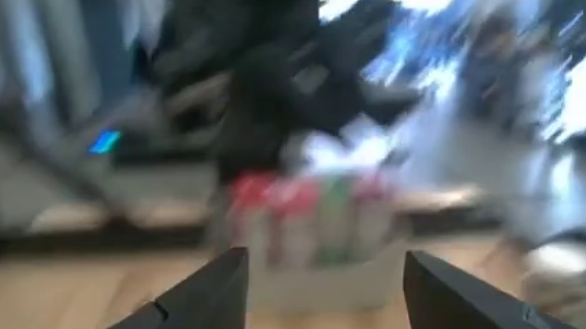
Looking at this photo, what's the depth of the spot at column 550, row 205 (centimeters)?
~276.4 cm
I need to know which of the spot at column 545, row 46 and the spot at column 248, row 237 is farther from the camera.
the spot at column 545, row 46
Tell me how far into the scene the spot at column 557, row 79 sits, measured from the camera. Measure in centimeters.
~376.2 cm
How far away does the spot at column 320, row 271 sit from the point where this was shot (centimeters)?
~46.9 cm
